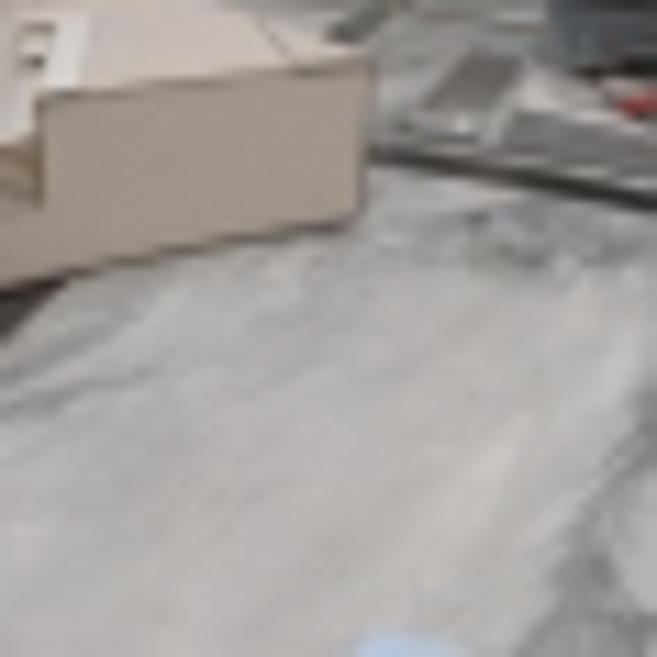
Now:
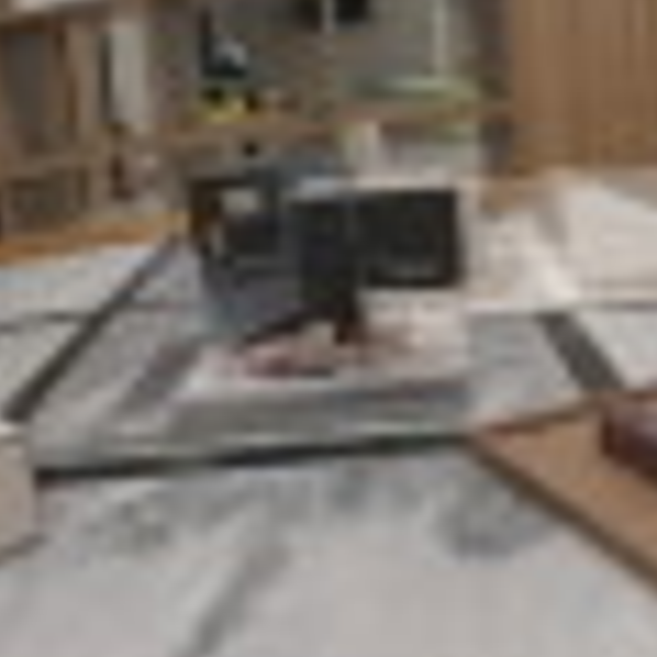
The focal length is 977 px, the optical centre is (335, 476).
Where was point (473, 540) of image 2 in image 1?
out of view
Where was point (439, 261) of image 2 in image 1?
out of view
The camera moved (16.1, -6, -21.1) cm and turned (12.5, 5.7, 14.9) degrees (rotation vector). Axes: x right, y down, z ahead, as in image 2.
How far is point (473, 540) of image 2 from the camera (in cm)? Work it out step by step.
Same point in image 1: out of view, so can't triangulate
Depth by eye ≈ 64.6 cm
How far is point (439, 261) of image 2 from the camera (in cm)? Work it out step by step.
Same point in image 1: out of view, so can't triangulate
Depth by eye ≈ 88.5 cm
